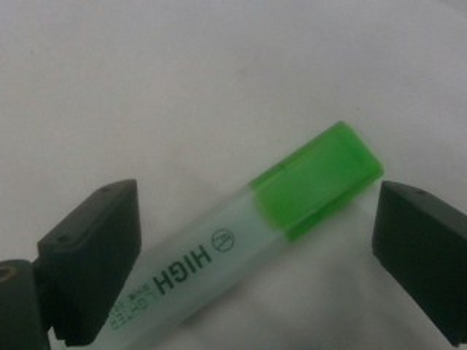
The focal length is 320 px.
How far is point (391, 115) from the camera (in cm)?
12.1
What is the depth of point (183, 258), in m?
0.099
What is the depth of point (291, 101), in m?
0.125
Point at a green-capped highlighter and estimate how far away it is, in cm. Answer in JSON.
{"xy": [186, 271], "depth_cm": 9.8}
